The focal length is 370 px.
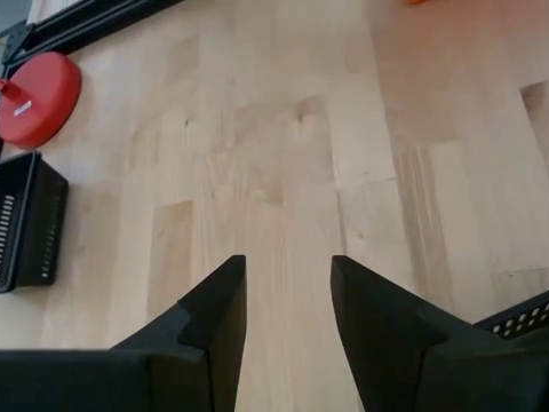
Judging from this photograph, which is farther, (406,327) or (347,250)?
(347,250)

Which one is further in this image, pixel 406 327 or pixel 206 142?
pixel 206 142

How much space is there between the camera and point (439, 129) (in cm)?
28.8

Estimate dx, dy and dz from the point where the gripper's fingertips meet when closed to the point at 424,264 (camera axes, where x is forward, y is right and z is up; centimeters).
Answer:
(15.3, 10.0, -2.1)

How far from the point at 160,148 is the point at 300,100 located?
160 mm

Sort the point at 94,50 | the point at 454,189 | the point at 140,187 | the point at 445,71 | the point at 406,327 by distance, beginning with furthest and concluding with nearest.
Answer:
the point at 94,50 > the point at 140,187 > the point at 445,71 > the point at 454,189 > the point at 406,327

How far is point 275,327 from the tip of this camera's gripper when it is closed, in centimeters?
19.5

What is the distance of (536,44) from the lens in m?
0.280

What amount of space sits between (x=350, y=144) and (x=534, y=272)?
15.5 centimetres

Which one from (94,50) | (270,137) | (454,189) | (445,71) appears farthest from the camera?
(94,50)

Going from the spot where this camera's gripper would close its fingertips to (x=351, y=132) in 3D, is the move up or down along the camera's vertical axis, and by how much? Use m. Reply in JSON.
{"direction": "up", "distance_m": 0.082}

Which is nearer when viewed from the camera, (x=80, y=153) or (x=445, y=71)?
(x=445, y=71)

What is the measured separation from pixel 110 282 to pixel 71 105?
0.864 ft

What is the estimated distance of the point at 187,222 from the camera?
353mm

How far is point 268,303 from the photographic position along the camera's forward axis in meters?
0.297

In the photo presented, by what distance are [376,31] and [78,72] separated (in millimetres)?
399

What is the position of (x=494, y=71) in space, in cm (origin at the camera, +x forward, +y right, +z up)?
(28.5, 16.4, 10.1)

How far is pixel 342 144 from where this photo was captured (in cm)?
31.5

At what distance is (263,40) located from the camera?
0.387 m

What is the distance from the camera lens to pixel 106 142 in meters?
0.436

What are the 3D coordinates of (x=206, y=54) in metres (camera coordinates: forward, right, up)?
(0.415, -0.077, 0.171)

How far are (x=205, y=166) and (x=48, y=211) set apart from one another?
0.190m

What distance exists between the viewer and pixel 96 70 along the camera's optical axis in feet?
1.609

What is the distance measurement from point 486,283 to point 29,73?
599 millimetres

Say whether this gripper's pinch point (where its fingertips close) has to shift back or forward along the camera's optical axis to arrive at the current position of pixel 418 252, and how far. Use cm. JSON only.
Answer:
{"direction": "forward", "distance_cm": 15.7}

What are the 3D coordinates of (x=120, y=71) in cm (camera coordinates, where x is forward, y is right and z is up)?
(46.9, -19.9, 17.4)

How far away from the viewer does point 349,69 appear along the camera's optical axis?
33.6cm
